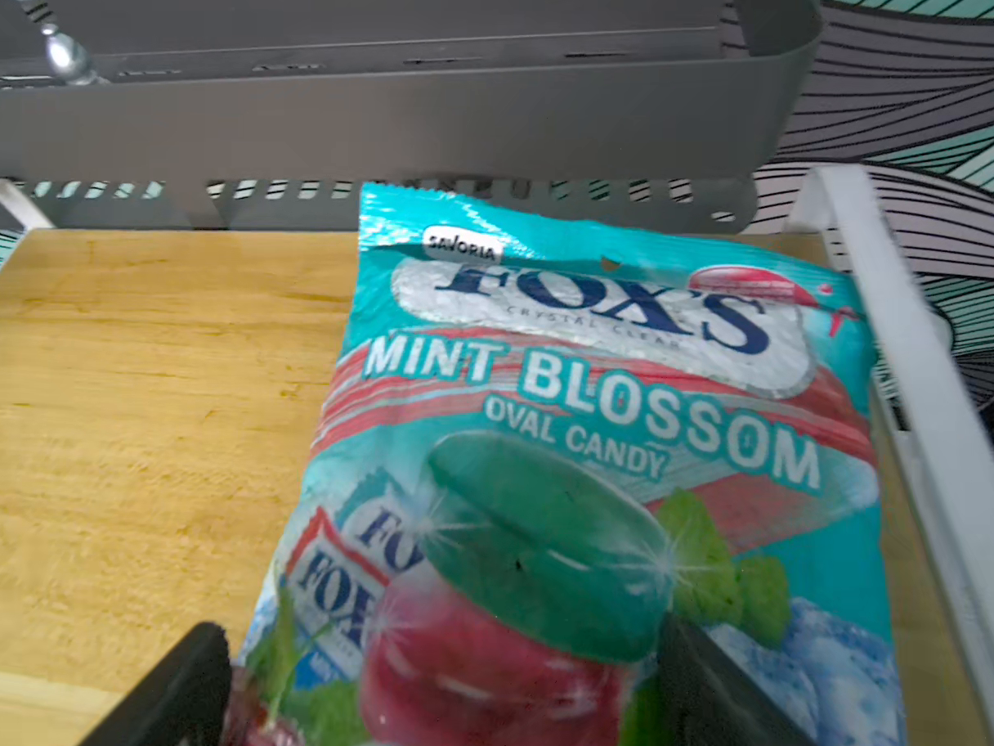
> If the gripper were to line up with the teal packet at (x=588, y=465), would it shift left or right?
Right
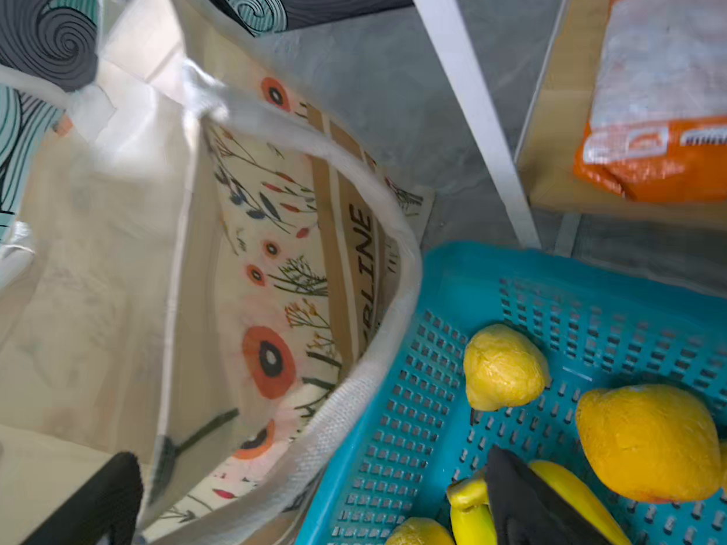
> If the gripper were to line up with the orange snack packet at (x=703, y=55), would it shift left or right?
Right
